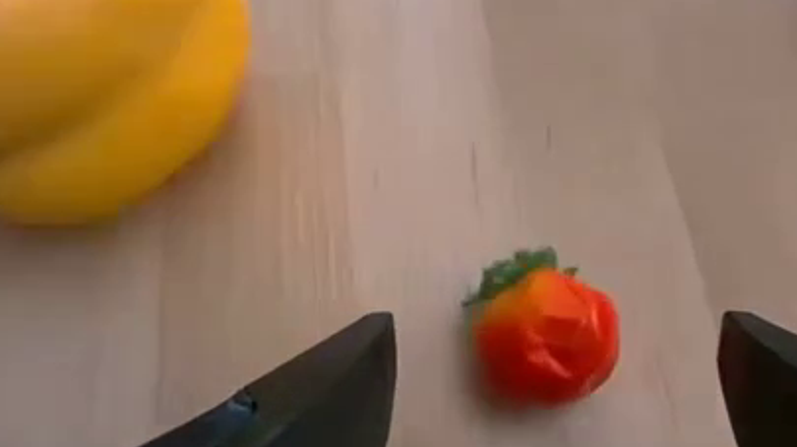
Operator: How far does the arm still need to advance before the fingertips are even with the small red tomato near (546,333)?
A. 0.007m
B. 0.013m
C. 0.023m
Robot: C
